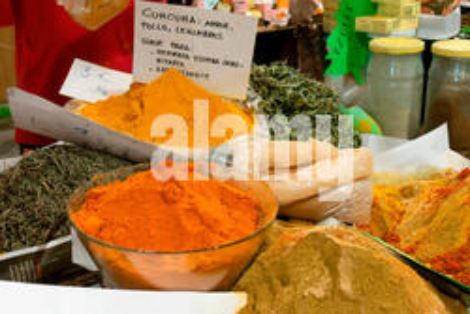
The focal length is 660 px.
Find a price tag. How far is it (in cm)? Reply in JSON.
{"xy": [194, 46], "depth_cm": 130.7}
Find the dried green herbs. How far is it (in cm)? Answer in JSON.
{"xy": [25, 202], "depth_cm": 104.7}
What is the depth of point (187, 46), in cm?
131.4
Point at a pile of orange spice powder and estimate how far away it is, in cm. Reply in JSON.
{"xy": [168, 213], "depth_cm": 90.4}
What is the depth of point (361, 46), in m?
1.560
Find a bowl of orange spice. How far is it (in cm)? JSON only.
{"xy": [172, 226], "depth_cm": 88.9}
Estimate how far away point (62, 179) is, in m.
1.083
